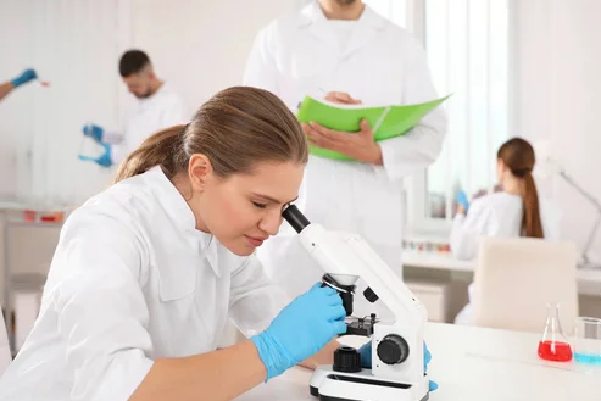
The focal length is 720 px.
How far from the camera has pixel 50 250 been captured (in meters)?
4.66

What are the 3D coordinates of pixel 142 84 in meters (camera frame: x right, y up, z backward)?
(-0.89, 0.65, -4.08)

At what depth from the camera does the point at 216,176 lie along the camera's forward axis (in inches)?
45.3

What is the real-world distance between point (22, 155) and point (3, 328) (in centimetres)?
360

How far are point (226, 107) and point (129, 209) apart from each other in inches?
8.6

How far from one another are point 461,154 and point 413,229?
52 centimetres

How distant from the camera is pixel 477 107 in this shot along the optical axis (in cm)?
371

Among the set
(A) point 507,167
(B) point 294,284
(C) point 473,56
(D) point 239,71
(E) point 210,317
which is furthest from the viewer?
(D) point 239,71

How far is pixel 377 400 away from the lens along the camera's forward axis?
1.00 meters

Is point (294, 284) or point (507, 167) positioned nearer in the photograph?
point (294, 284)

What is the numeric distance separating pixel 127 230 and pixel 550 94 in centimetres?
293

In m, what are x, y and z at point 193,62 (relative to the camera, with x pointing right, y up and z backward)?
(-0.67, 0.87, -4.55)

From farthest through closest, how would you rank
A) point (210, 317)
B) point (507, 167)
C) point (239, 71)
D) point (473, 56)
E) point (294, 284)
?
point (239, 71) > point (473, 56) > point (507, 167) > point (294, 284) > point (210, 317)

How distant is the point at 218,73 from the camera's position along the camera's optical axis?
175 inches

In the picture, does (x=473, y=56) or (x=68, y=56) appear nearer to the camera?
(x=473, y=56)

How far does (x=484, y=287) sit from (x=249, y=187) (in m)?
1.16

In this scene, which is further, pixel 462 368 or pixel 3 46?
pixel 3 46

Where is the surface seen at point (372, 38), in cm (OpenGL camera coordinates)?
(22, 49, -215)

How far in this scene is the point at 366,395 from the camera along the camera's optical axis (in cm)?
101

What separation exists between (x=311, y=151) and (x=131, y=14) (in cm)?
312

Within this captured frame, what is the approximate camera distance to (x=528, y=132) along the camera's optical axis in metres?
3.59

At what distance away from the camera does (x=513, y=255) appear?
2071mm

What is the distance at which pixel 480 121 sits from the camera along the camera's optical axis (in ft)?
12.2
